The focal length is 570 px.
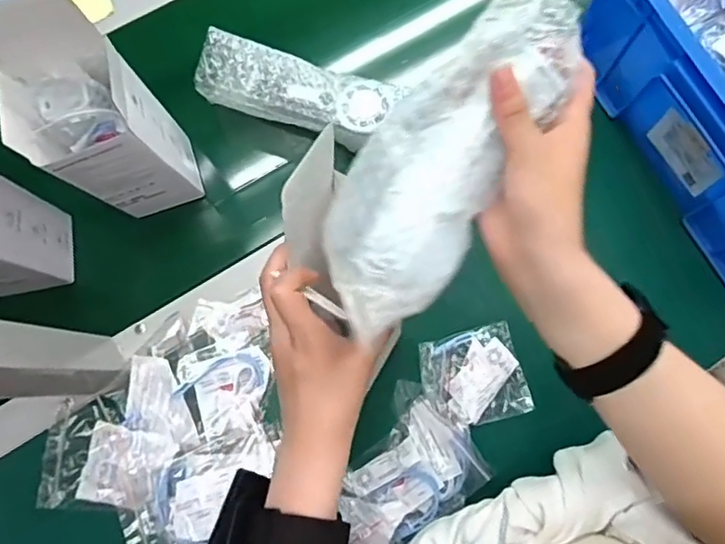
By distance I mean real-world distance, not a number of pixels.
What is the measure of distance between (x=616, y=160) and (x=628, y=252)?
11.9cm

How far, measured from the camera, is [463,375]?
0.55 m

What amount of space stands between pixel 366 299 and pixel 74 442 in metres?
0.40

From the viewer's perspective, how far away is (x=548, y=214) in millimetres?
300

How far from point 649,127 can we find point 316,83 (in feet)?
1.11

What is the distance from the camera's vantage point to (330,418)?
0.38 meters

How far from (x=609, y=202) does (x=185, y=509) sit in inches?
22.17

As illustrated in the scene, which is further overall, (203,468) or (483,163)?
(203,468)

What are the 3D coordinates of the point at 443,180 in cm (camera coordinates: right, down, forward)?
(4.4, -4.9, 29.7)

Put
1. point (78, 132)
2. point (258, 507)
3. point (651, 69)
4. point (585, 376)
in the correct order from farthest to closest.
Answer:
point (651, 69)
point (78, 132)
point (258, 507)
point (585, 376)

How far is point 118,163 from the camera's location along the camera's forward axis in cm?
48.3

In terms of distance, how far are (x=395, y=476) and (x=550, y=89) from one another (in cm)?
37.1

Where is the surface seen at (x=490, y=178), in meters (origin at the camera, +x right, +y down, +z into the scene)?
(0.070, -0.051, 0.303)

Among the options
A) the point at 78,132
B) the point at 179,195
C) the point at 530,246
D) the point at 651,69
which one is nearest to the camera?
the point at 530,246

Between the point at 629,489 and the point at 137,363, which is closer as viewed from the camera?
the point at 629,489

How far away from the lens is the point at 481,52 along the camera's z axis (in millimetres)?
285

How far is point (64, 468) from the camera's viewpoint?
1.818 feet

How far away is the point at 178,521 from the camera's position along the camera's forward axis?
0.53 m

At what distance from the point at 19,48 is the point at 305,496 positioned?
0.37 m

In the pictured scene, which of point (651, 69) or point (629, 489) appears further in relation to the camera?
point (651, 69)

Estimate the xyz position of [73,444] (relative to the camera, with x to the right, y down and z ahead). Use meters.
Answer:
(-0.260, 0.152, 0.558)

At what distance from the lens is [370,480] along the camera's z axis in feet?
1.76

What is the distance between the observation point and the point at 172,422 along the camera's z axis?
1.778 feet
